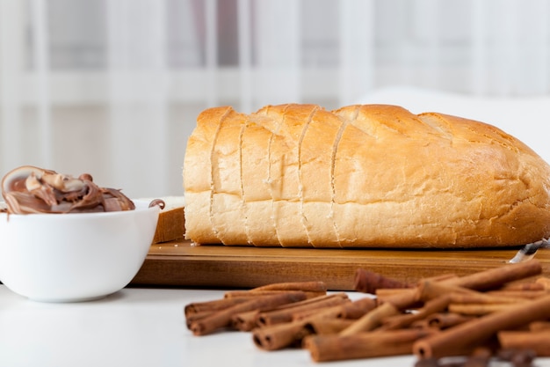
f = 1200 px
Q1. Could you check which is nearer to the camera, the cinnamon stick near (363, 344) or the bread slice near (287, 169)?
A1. It's the cinnamon stick.

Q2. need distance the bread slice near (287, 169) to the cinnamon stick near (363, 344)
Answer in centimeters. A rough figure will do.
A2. Looks like 27 centimeters.

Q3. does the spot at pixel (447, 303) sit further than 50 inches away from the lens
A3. no

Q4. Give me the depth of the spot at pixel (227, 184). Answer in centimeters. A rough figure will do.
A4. About 83 centimeters from the camera.

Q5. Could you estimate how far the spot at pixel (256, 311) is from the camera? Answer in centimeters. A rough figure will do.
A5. Depth: 62 centimeters.

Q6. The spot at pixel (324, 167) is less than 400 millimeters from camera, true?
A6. no

